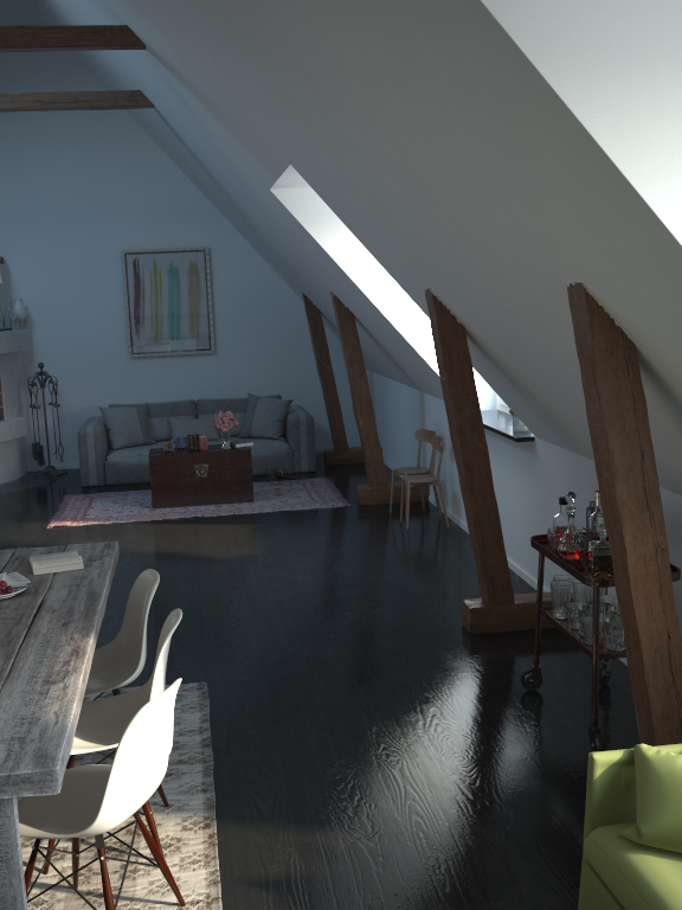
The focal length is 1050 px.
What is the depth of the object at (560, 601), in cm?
464.9
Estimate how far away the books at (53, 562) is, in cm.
444.1
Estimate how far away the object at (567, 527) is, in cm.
442.4
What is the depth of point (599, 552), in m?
4.088
